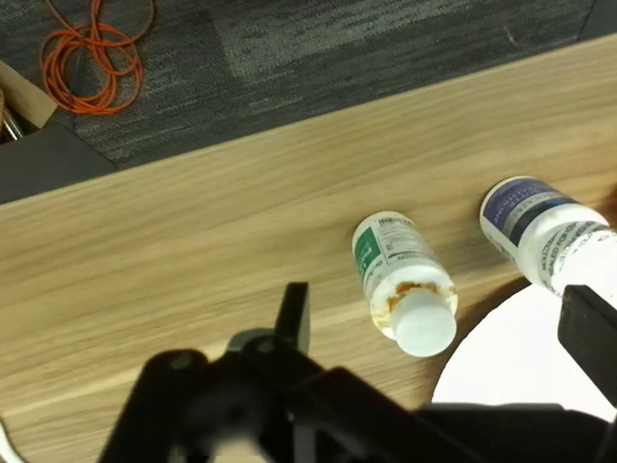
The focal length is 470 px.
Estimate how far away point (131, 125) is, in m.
1.283
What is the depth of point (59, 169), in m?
1.086
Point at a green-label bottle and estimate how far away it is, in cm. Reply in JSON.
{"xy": [400, 277], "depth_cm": 21.4}
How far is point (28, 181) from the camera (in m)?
0.962
